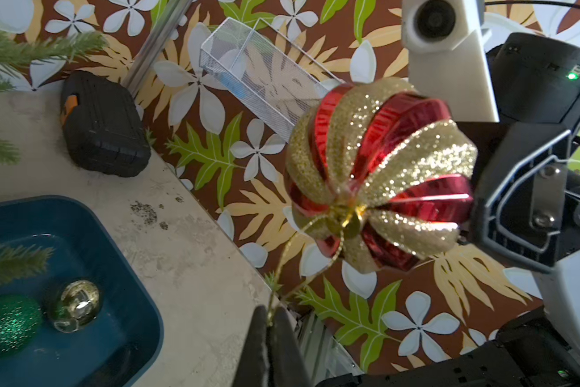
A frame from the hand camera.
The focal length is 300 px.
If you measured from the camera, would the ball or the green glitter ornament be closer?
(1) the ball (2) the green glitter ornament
(1)
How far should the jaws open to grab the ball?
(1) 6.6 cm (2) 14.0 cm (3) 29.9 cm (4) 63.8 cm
(1)
